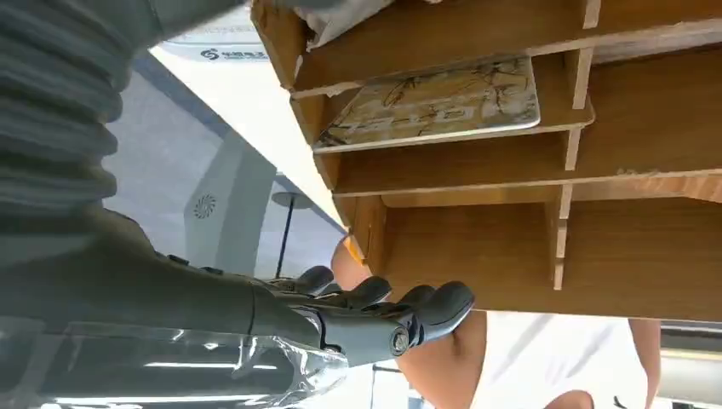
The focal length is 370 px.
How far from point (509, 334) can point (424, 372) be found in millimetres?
159

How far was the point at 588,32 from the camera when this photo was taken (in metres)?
0.10

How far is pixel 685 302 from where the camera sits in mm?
167

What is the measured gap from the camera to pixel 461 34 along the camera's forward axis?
120mm

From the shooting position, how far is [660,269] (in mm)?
176

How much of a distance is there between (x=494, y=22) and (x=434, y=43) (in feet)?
0.06

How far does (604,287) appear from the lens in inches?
7.11

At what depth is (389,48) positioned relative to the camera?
0.425 feet

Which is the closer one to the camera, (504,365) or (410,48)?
(410,48)

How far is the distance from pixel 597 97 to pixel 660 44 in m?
0.03

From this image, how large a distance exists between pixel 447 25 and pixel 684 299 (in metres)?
0.17

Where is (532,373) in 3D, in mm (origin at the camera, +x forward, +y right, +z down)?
(612, 286, 279)

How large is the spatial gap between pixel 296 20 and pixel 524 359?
0.65 metres

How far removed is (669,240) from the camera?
179mm

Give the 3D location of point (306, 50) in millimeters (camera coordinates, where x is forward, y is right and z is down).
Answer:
(145, -22, -62)

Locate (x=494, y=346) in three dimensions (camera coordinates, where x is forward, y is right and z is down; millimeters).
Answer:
(609, 220, 232)

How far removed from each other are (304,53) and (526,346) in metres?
0.63

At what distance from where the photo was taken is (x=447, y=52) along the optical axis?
11.9 cm

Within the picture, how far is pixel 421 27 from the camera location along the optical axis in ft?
0.42
